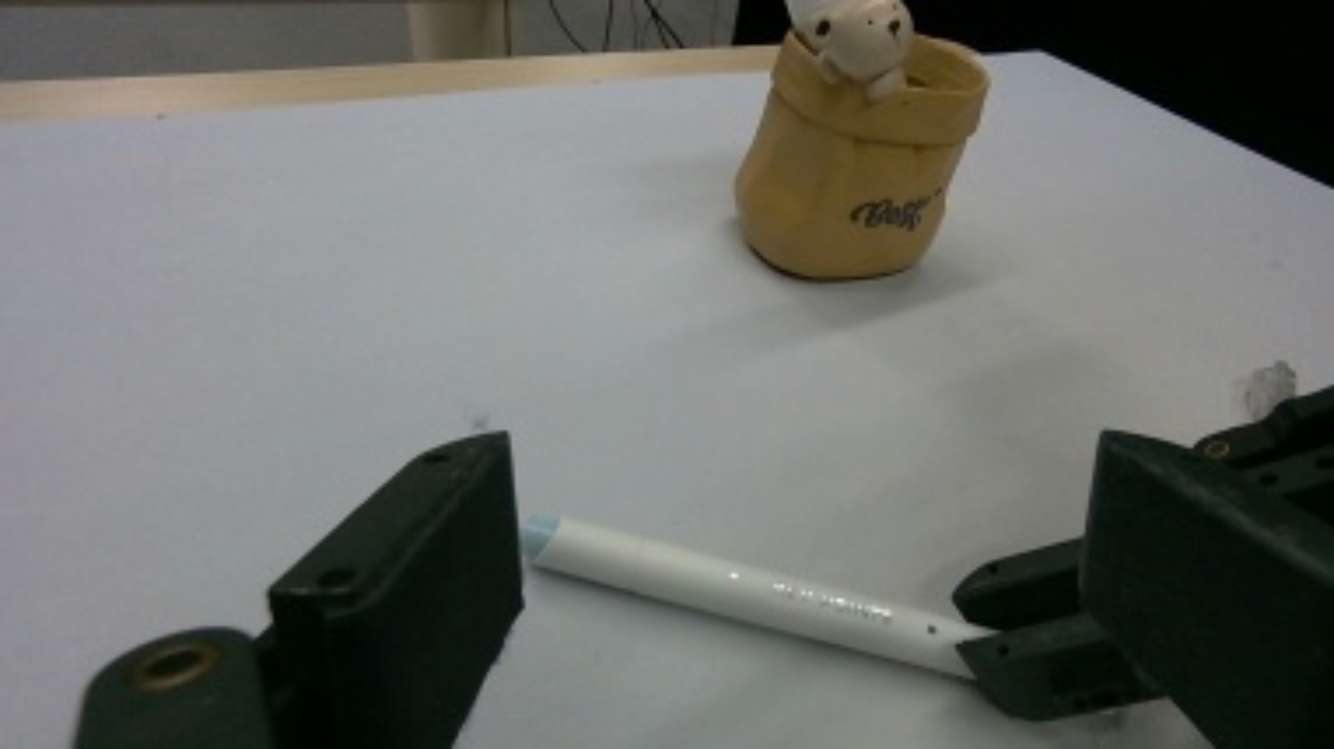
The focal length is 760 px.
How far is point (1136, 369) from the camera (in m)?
0.294
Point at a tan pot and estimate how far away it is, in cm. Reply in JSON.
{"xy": [852, 159], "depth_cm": 26.5}
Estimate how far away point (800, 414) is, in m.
0.242
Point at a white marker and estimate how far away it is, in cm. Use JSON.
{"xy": [733, 589], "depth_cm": 17.9}
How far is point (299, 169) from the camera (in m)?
0.301
